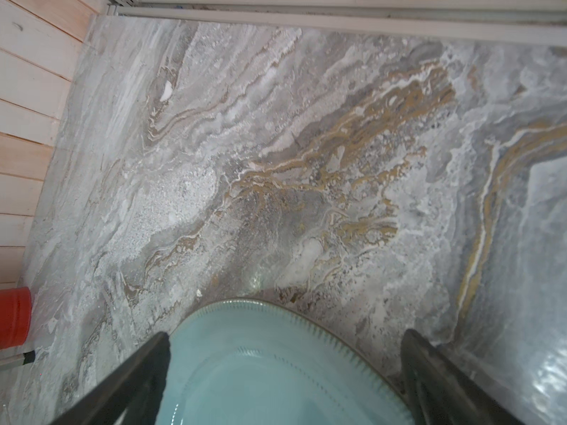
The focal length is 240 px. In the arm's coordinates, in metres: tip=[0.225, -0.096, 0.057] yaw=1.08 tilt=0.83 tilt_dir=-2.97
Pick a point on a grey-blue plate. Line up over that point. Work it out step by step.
Grey-blue plate: pixel (259, 368)
Spot straight below the gripper: (327, 316)
Error right in the image ≈ -0.039 m
Error up in the image ≈ -0.030 m
Image right, in the arm's axes = (cos(yaw), sin(yaw)) = (cos(1.08), sin(1.08)) = (0.471, 0.882)
Image up, in the arm's axes = (-sin(yaw), cos(yaw)) = (-0.882, 0.471)
Move = error right × image right + error up × image up = -0.039 × (0.471, 0.882) + (-0.030) × (-0.882, 0.471) = (0.008, -0.049) m
Goal = tip + move = (0.225, -0.096) + (0.008, -0.049) = (0.233, -0.145) m
Distance to move = √(0.008² + (-0.049)²) = 0.050 m
Lined up already (within 0.02 m)? 0.050 ≥ 0.02, so no
